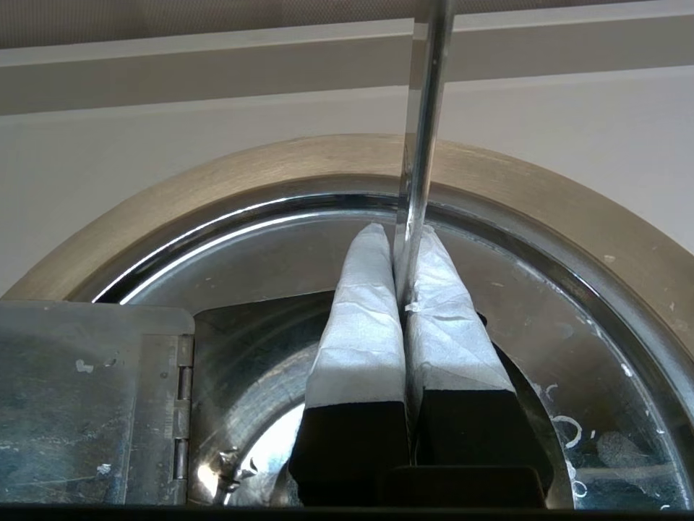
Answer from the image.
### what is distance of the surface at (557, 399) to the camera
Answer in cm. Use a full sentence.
In camera coordinates, the surface at (557, 399) has a depth of 15.4 centimeters.

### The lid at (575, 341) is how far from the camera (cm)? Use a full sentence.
Measured from the camera, the lid at (575, 341) is 16.6 centimeters away.

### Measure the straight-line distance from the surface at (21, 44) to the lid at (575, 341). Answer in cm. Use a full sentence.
A string stretched from the surface at (21, 44) to the lid at (575, 341) would measure 30.6 centimeters.

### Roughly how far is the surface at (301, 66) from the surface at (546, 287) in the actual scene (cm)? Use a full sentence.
From the surface at (301, 66) to the surface at (546, 287) it is 15.7 centimeters.

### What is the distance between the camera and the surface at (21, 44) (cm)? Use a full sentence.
The distance between the lens and the surface at (21, 44) is 25.1 centimeters.

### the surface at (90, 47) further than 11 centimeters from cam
yes

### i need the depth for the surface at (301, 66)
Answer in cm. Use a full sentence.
The surface at (301, 66) sits 23.5 centimeters from the camera.

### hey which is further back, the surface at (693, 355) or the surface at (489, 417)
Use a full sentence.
Of the surface at (693, 355) and the surface at (489, 417), the one farther from the camera is the surface at (693, 355).

